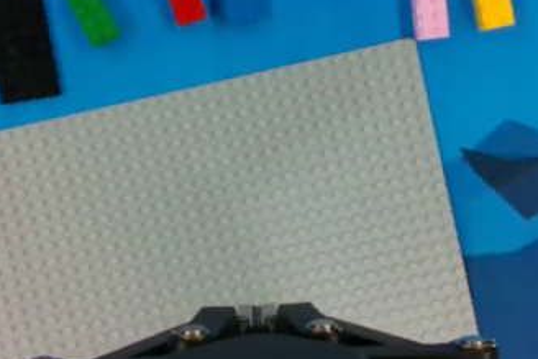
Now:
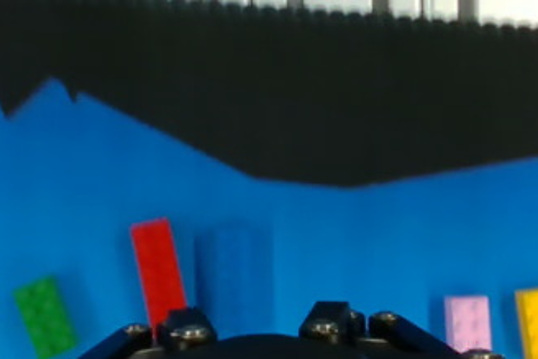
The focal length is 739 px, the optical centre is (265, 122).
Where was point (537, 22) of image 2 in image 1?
out of view
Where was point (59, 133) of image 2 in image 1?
out of view
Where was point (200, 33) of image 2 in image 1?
out of view
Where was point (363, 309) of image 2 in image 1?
out of view
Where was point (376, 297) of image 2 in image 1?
out of view
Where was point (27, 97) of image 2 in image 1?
out of view
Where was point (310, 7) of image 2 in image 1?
out of view
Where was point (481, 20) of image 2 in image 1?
out of view
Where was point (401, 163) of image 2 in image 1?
out of view
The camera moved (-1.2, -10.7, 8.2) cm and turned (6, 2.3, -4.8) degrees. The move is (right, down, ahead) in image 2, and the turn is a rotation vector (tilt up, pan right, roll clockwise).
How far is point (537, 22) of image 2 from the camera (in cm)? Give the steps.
Match in image 1: out of view, so can't triangulate
Depth ≈ 34.8 cm
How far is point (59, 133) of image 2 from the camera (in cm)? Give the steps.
Match in image 1: out of view, so can't triangulate
Depth ≈ 32.4 cm
